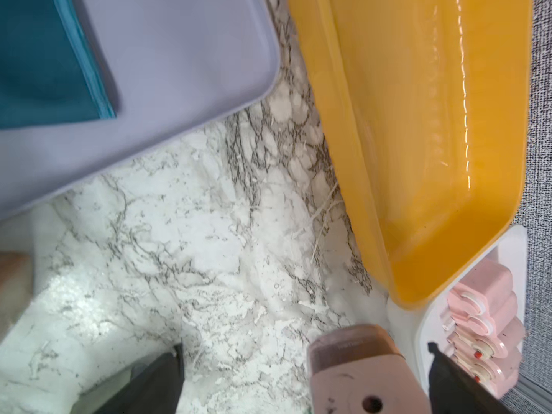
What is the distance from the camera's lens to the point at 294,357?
0.309 m

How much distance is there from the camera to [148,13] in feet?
0.611

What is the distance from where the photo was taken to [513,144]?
0.293 m

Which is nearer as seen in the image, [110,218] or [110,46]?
[110,46]

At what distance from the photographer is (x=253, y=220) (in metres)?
0.253

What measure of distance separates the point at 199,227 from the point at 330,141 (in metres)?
0.140

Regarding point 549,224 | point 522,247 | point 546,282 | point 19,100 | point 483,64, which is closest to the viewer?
point 19,100

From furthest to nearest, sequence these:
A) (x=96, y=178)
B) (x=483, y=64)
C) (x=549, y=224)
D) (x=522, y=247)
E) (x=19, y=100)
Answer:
(x=549, y=224)
(x=522, y=247)
(x=483, y=64)
(x=96, y=178)
(x=19, y=100)

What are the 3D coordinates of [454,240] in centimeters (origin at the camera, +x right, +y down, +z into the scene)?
(24.4, 4.2, 32.7)

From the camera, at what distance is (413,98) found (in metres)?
0.294

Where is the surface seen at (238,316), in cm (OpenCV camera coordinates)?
(-3.8, 10.8, 26.8)

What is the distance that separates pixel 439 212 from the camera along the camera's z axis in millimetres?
357

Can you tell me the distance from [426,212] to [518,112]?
0.145 m

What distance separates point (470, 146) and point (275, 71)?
0.941ft

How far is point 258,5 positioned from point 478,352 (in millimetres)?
533

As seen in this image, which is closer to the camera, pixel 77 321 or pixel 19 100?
pixel 19 100

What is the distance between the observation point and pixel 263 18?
0.681 ft

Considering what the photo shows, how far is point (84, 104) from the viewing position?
0.180m

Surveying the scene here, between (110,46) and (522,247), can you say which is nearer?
(110,46)

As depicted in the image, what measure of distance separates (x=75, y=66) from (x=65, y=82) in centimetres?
1.2

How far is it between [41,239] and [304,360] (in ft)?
0.934

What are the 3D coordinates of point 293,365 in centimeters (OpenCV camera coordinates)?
(2.3, 18.6, 31.1)

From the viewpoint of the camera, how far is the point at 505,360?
0.386m
